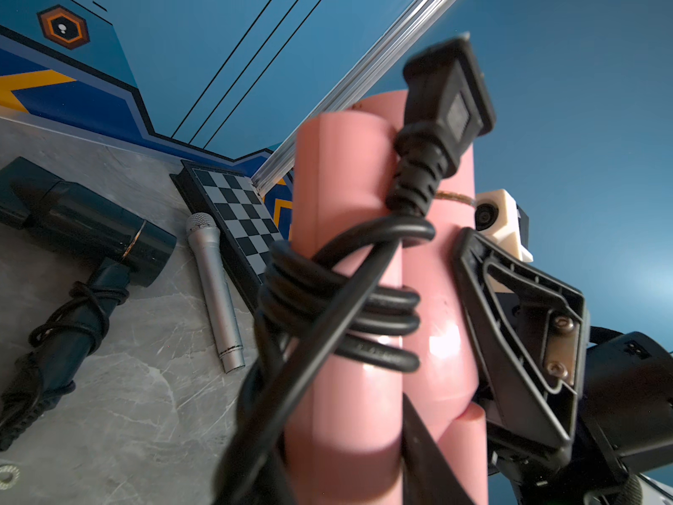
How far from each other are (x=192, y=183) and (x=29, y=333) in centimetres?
29.7

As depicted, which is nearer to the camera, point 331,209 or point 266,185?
point 331,209

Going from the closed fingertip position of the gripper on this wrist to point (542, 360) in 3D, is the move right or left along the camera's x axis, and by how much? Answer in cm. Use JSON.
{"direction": "right", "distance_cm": 8.4}

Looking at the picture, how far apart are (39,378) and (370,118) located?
29.2 centimetres

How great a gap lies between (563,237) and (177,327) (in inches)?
26.15

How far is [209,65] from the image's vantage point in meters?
0.47

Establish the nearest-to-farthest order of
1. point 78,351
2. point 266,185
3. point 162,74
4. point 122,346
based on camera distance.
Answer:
point 78,351 → point 122,346 → point 162,74 → point 266,185

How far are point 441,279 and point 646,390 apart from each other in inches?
6.34

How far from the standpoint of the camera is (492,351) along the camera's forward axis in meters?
0.10

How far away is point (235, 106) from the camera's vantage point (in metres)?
0.57

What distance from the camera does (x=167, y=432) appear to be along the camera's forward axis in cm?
29.7

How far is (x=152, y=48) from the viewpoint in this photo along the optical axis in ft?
1.34

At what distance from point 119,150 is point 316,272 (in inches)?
21.12

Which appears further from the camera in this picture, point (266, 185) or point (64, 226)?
point (266, 185)

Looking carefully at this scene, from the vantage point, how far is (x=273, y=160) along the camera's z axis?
0.76m

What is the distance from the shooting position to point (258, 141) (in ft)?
2.26

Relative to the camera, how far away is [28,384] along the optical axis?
0.21 metres

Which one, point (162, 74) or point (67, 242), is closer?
point (67, 242)

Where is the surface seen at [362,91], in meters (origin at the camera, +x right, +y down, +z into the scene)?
(0.063, -0.359, 0.667)

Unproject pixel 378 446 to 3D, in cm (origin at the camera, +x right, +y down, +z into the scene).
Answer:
(1.0, 4.3, 6.8)

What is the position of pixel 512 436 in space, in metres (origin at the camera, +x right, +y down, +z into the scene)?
(0.071, 0.069, 0.112)

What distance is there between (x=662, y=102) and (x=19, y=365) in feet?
2.89

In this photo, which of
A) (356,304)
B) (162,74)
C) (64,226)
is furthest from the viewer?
(162,74)

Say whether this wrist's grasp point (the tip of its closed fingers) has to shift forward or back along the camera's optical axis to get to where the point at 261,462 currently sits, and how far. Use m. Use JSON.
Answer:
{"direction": "back", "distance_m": 0.038}

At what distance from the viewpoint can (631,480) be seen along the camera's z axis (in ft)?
0.56

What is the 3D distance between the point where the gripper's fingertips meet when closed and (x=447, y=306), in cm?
4.8

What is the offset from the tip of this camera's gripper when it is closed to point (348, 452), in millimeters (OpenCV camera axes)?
(0, -6, -30)
